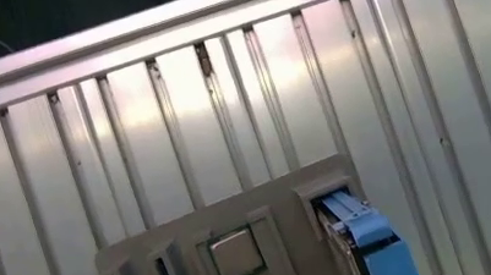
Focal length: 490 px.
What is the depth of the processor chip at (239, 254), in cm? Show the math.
Real size ≈ 3.2 cm
Edge pixels: (216, 264), (257, 247)
Size in pixels = √((257 − 216)² + (264 − 247)²) = 44 px
Depth = focal length × real size ÷ size in pixels = 490 × 3.2 ÷ 44 = 35.6 cm
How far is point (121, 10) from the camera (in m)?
1.206
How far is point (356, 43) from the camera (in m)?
0.390
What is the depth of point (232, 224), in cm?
36.5
